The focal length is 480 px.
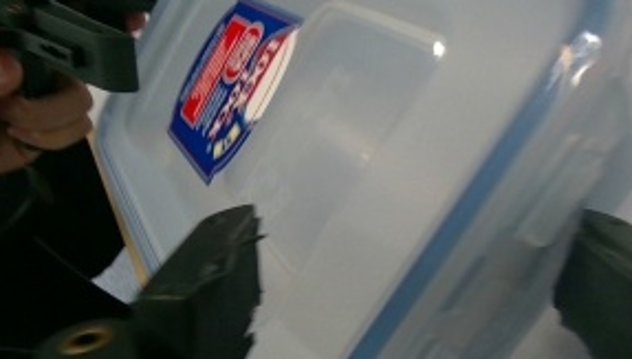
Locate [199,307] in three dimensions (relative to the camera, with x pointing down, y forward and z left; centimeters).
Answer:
(1.8, 6.8, 1.6)

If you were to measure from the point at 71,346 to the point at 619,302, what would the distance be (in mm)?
81

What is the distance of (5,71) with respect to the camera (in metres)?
0.239

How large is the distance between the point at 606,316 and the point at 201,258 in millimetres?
68

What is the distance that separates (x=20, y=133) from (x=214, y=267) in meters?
0.254

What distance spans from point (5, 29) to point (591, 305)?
0.735 ft

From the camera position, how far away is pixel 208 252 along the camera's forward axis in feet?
0.262

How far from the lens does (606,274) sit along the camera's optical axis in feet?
0.246

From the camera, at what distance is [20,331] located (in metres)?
0.460

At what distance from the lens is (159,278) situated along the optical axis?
0.072m

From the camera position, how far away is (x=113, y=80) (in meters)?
0.197

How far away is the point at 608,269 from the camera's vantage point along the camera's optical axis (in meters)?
0.075

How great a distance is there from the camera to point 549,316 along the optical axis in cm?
12.6

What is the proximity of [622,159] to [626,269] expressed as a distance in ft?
0.244

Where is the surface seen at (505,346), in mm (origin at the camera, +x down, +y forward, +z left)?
(46, 125, -52)

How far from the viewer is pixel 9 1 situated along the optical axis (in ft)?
0.669

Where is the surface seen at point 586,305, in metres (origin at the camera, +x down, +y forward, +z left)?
(0.022, 0.079, -0.048)
